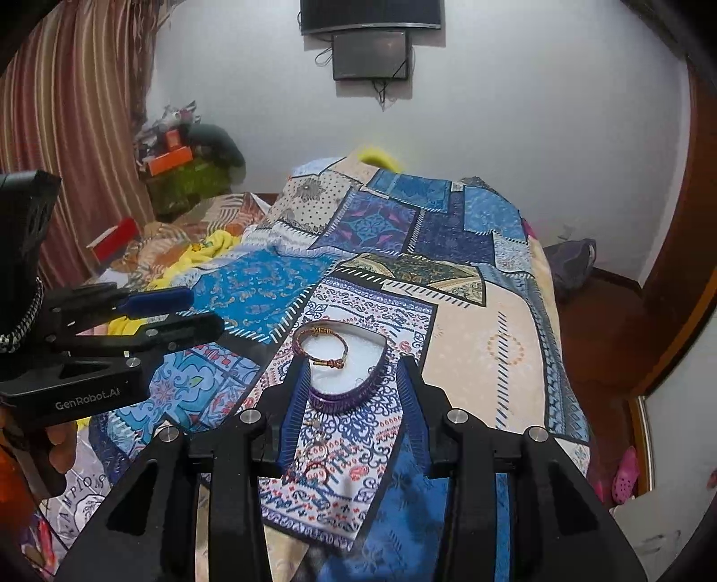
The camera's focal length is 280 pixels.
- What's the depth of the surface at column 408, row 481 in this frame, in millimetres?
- 186 millimetres
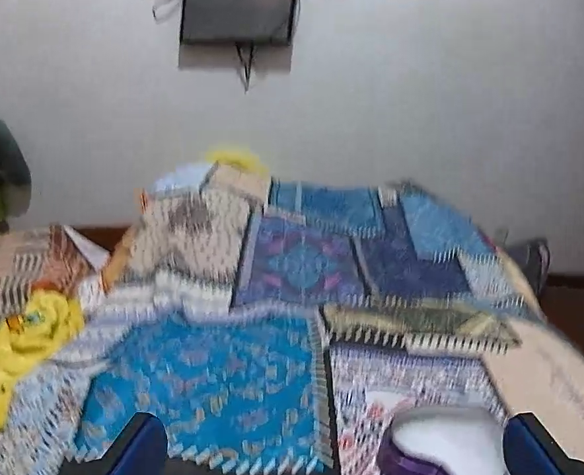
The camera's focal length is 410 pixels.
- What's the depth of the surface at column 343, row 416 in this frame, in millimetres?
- 302 millimetres
